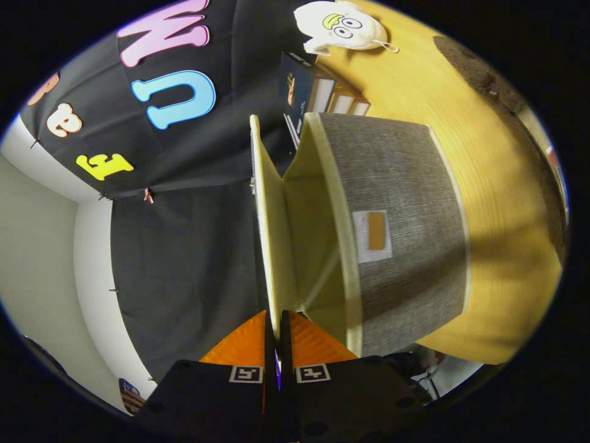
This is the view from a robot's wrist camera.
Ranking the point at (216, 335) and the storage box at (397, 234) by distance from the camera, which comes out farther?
The point at (216, 335) is farther.
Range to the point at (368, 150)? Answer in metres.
It's about 0.154 m away.
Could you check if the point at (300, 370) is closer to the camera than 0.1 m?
Yes.
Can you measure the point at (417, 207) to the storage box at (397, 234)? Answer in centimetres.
About 3.8 cm apart.
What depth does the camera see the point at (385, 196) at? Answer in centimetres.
14.9 cm or so.
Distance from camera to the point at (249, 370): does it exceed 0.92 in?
Yes.
